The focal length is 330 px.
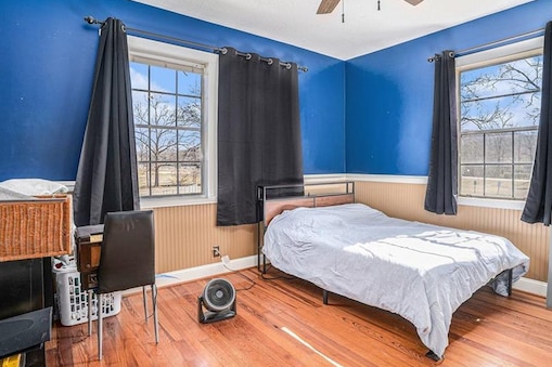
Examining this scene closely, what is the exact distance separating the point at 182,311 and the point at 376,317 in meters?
1.56

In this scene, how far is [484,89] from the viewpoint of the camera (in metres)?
3.30

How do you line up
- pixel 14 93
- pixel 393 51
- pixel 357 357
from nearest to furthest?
pixel 357 357 → pixel 14 93 → pixel 393 51

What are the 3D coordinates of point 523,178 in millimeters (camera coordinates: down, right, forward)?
(-53, 2367, 3042)

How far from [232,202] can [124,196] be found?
1.06 m

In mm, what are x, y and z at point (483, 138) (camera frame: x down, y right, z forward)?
(-476, 2165, 3322)

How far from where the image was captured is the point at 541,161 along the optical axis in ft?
8.89

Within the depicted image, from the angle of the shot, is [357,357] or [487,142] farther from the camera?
[487,142]

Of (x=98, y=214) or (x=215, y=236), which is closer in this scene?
(x=98, y=214)

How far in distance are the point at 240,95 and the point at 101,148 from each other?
4.85 ft

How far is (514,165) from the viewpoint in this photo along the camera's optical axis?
10.2 ft

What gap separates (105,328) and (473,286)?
264 cm

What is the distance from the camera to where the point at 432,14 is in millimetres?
3129

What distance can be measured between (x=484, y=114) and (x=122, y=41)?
140 inches

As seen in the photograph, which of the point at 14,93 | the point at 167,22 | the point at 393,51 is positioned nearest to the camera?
the point at 14,93

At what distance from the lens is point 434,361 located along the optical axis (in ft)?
6.60

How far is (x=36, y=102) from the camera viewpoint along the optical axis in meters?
2.68

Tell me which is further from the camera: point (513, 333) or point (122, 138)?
point (122, 138)

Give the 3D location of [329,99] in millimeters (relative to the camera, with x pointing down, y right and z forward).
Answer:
(-1182, 746, 4534)

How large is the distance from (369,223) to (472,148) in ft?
4.47

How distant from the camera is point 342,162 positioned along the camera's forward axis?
4729 millimetres

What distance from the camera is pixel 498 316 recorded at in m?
2.55

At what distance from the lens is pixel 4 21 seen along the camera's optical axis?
2.55 meters
